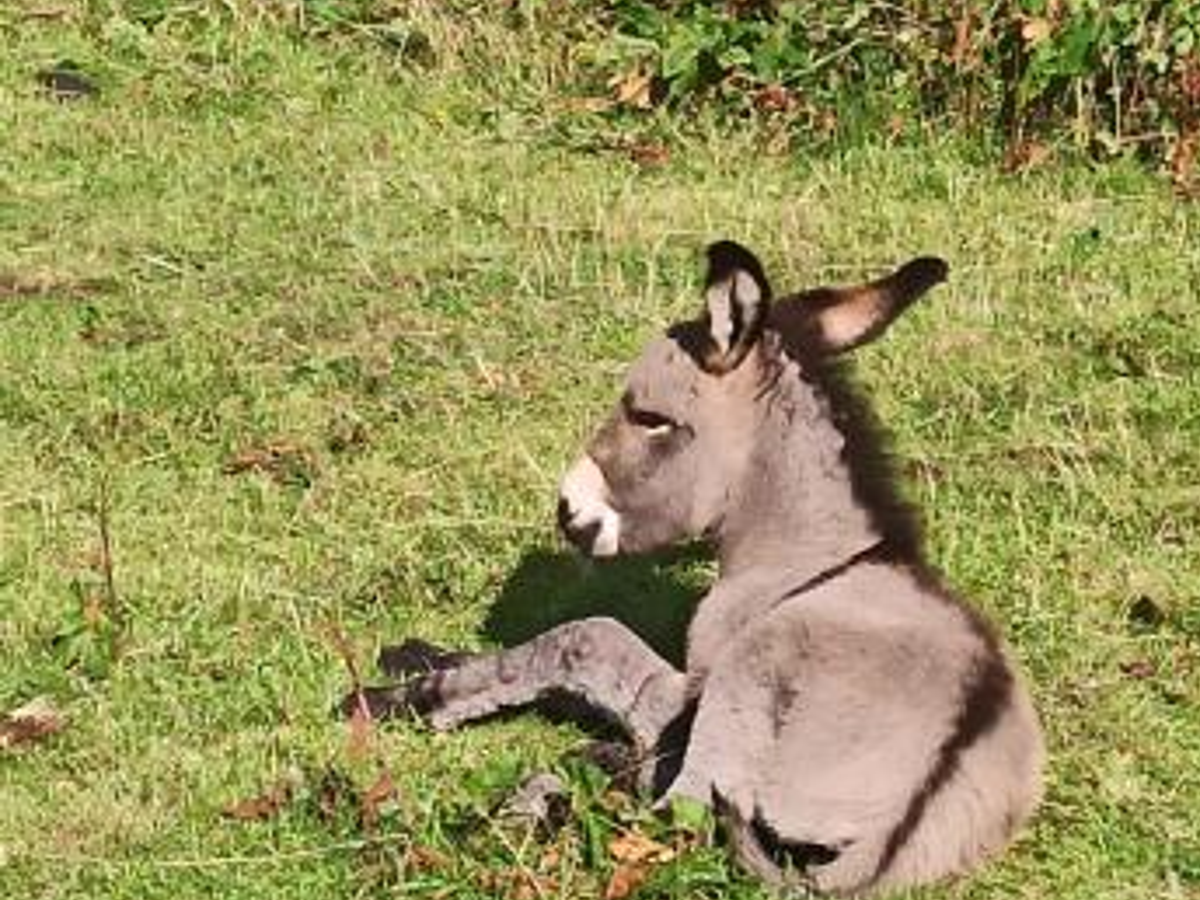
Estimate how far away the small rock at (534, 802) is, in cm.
1294.5
